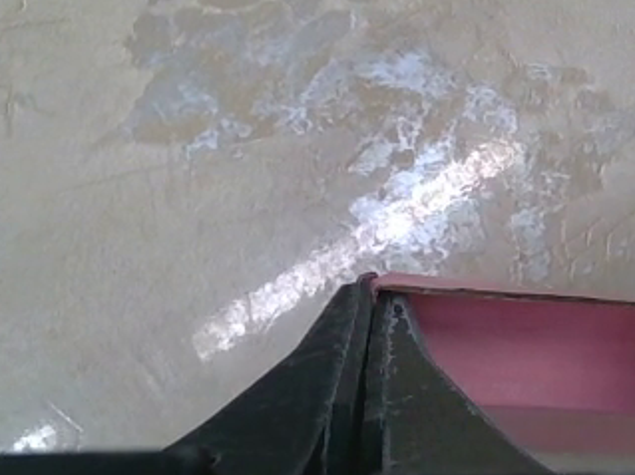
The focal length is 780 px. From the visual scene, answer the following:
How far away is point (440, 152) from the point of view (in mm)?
253

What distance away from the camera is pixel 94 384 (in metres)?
0.228

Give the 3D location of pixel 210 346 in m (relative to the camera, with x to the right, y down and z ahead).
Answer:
(-0.030, 0.031, 0.233)

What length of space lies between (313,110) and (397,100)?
28 millimetres

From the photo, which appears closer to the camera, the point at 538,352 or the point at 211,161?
the point at 538,352

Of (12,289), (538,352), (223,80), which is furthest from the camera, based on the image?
(223,80)

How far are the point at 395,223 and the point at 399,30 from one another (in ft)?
0.227

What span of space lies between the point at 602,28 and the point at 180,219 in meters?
0.163

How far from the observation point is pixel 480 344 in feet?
0.486

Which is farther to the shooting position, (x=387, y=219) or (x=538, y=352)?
(x=387, y=219)

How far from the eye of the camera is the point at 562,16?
26.9 cm

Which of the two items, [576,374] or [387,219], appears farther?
[387,219]

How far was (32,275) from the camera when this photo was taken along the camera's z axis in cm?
23.4

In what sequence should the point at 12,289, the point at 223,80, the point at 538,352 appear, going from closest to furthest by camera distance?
the point at 538,352 < the point at 12,289 < the point at 223,80

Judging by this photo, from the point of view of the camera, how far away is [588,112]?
0.260 m

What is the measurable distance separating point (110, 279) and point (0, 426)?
0.156ft

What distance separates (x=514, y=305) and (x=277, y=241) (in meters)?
0.107

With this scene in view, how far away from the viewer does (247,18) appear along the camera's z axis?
0.260 metres

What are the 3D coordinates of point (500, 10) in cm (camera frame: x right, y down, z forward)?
(6.5, -8.1, 26.8)

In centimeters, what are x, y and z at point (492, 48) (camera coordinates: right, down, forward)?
(6.1, -6.6, 26.4)

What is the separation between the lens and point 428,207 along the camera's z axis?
0.812ft

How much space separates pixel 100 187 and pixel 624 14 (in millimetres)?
192

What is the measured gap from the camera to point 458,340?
14.7cm
